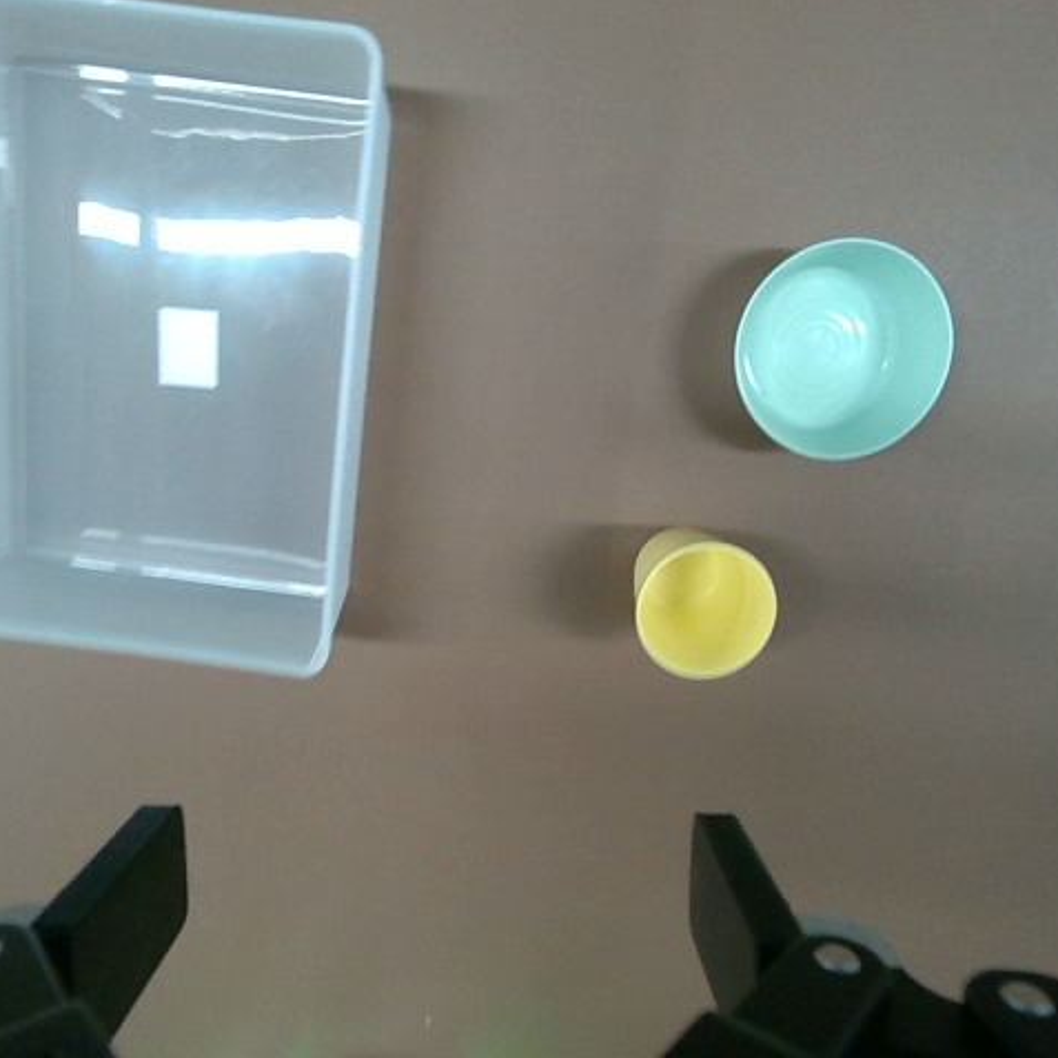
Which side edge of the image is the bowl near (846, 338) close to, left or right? Right
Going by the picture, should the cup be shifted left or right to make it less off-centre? Left
